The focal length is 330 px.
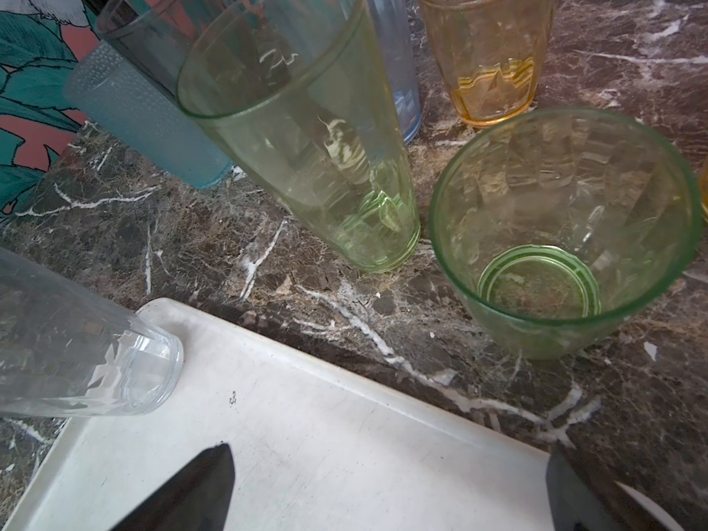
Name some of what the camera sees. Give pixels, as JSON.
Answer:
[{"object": "clear glass", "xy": [34, 339]}]

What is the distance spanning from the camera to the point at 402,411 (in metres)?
0.185

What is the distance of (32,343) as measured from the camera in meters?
0.190

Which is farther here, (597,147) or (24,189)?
(24,189)

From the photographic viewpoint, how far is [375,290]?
0.230 metres

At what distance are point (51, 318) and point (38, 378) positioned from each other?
0.030m

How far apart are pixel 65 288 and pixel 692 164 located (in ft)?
1.230

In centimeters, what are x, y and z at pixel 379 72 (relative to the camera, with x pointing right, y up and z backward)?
(1.1, 7.4, -13.8)

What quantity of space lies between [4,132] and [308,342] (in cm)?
60.6

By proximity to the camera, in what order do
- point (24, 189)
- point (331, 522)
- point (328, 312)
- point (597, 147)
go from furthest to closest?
point (24, 189) > point (328, 312) > point (331, 522) > point (597, 147)

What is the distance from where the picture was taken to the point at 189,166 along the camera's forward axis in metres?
0.338

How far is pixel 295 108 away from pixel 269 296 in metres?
0.170

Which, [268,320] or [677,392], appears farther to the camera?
[268,320]

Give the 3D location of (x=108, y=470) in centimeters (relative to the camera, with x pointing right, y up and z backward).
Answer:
(-17.4, -13.7, -25.3)

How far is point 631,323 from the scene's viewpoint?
0.159 meters

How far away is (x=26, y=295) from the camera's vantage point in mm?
189

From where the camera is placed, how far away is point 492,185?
0.149m

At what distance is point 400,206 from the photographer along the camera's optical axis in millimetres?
190
